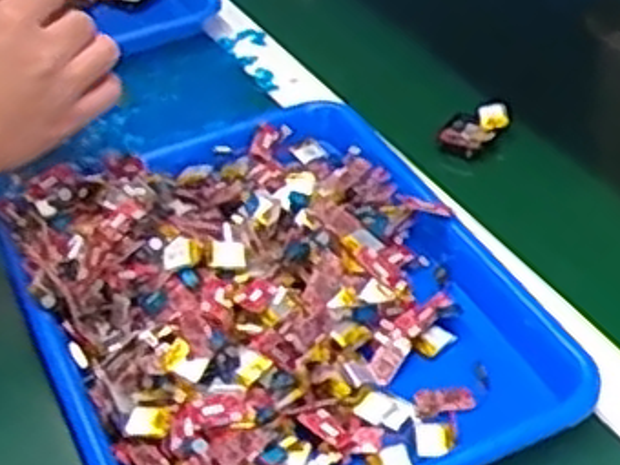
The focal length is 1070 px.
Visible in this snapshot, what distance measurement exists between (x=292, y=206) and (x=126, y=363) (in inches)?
5.99

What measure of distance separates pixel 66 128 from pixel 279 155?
0.158 m

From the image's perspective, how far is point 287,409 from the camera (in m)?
0.539

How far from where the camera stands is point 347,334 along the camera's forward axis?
1.894ft

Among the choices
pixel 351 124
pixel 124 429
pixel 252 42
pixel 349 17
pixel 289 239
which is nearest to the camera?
pixel 124 429

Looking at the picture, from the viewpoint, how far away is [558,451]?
1.746 feet

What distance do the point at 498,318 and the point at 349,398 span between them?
103 millimetres

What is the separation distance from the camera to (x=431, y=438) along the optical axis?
0.525m

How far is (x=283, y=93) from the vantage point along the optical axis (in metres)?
0.808

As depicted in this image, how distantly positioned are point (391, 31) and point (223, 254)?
23.53 inches

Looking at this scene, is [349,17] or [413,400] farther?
[349,17]

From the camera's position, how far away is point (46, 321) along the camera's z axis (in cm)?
59.7

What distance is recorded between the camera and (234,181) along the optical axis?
687 millimetres

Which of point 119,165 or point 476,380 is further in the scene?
point 119,165

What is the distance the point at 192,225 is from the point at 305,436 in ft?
0.521

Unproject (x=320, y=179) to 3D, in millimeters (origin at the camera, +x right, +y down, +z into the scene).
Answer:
(6, -33, 668)

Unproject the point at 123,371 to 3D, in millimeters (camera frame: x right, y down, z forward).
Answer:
(-95, 71, 551)

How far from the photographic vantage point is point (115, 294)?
0.592 meters

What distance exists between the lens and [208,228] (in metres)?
0.624

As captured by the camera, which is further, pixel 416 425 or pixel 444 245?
pixel 444 245

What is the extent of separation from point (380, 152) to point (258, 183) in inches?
3.98

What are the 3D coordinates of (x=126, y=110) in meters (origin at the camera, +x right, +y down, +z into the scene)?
(-0.136, -0.091, 0.812)

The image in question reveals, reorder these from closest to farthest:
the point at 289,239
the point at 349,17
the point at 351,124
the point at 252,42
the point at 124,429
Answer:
1. the point at 124,429
2. the point at 289,239
3. the point at 351,124
4. the point at 252,42
5. the point at 349,17
